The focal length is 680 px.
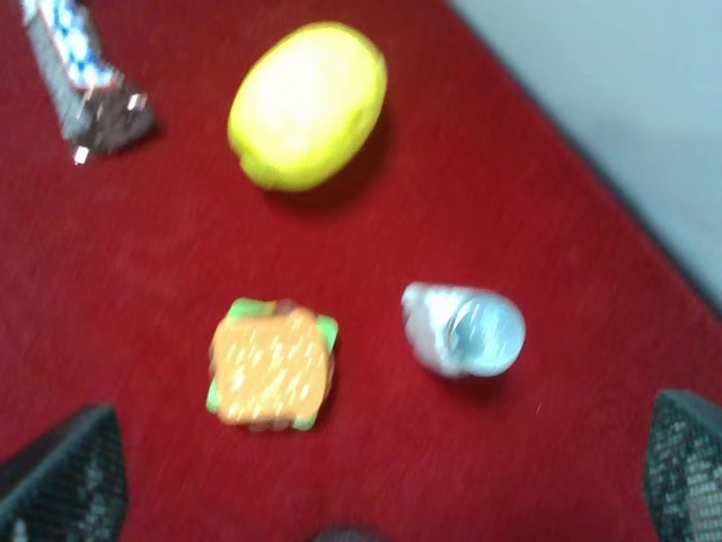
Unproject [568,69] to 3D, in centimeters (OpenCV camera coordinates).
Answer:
(10.6, -10.4, 34.8)

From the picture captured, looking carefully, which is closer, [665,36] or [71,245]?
[665,36]

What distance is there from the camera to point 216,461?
34.0 cm

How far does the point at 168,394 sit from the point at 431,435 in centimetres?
13.7

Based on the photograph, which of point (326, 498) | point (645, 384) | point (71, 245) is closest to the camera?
point (71, 245)

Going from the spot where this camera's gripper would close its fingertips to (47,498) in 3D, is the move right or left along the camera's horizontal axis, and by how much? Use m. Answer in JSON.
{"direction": "left", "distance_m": 0.047}

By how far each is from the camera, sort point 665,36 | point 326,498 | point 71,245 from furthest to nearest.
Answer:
point 326,498, point 71,245, point 665,36

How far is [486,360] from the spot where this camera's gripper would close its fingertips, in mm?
172

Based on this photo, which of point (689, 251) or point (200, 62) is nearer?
point (200, 62)

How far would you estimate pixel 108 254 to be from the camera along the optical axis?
33.1cm

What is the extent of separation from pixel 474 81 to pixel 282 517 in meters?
0.247

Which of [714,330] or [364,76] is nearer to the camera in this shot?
[364,76]

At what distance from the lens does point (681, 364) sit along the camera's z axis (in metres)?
0.385

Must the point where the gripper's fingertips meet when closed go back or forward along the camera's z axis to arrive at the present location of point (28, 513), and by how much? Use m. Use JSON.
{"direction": "back", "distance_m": 0.031}

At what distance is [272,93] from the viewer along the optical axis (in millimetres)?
292

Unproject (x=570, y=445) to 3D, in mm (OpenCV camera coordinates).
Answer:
(116, 93, 374)

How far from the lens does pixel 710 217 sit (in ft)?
1.153

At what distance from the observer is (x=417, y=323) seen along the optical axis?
1.076ft

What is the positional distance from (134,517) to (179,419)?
5.1 cm

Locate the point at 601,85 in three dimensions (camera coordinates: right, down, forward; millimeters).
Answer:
(120, -93, 338)

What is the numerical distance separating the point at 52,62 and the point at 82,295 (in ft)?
0.352

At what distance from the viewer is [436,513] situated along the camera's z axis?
0.361 meters

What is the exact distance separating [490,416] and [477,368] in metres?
0.092

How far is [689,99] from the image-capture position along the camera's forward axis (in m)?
0.302

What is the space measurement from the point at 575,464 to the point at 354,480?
12.3 cm

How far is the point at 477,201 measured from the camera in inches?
14.25

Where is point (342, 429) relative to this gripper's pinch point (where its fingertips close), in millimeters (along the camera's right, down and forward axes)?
(-13, 49, 232)
